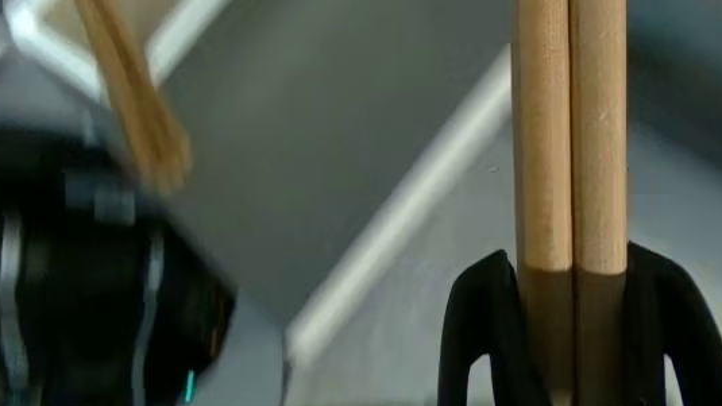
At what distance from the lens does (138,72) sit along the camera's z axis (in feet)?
1.660

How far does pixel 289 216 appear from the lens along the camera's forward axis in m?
0.457

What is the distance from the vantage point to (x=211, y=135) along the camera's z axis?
50.4cm

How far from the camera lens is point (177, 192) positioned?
1.646 feet

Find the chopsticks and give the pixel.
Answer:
(568, 72)

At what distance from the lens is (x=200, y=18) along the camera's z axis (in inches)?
20.61

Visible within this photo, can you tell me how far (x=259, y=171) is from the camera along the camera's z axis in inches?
18.85
